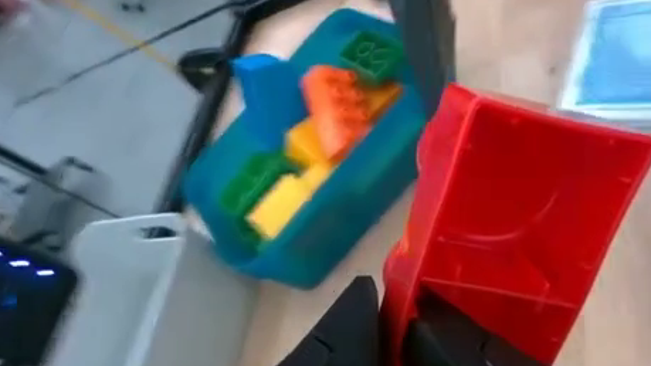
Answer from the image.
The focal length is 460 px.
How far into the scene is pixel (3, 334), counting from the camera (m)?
around 2.07 m
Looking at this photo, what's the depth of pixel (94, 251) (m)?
around 0.37 m
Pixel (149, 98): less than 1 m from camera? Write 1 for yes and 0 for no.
0
